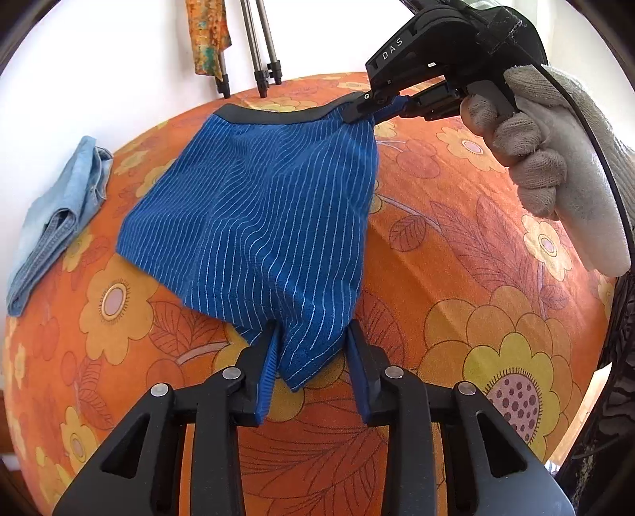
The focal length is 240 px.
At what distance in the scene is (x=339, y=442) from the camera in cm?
9.6

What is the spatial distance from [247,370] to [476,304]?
0.139m

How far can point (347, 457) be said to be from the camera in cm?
9.2

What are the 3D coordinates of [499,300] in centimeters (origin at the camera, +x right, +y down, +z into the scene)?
(12.7, 2.5, 12.9)

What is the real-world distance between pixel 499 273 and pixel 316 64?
0.535 meters

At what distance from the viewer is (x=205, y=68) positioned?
0.290m

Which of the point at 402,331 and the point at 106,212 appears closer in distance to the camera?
the point at 402,331

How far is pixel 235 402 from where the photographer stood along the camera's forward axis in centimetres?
6.5

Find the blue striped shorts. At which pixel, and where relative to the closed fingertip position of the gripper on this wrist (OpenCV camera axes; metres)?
(262, 222), offset (-0.032, -0.061, 0.022)

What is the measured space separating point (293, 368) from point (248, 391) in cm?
4.1

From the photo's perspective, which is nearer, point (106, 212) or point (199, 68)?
point (106, 212)

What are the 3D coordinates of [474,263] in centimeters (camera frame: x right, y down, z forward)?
(11.5, 0.0, 14.6)

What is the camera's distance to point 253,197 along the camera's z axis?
0.570ft

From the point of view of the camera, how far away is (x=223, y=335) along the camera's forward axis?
132mm

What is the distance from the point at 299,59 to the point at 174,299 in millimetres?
519

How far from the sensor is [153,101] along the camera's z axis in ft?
1.012

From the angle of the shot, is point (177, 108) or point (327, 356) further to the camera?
point (177, 108)

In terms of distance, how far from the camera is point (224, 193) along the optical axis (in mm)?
179
